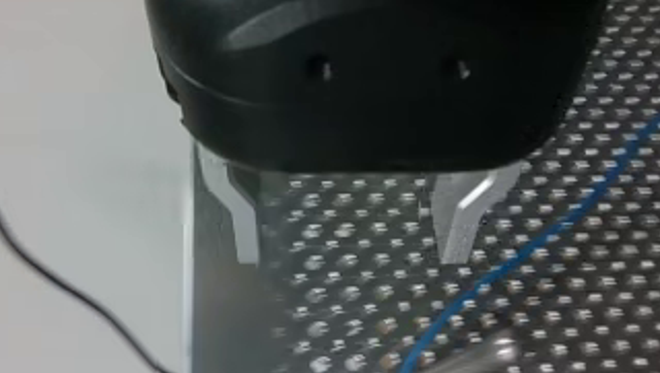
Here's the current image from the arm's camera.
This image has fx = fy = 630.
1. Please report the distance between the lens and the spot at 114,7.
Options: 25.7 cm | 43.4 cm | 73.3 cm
43.4 cm
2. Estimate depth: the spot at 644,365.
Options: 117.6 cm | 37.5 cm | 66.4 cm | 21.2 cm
37.5 cm
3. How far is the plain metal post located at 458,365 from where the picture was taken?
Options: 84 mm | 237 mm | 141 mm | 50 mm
237 mm
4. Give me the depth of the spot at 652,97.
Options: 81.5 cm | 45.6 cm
45.6 cm
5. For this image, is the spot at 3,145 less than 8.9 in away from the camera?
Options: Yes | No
No
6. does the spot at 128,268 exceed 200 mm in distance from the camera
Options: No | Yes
Yes
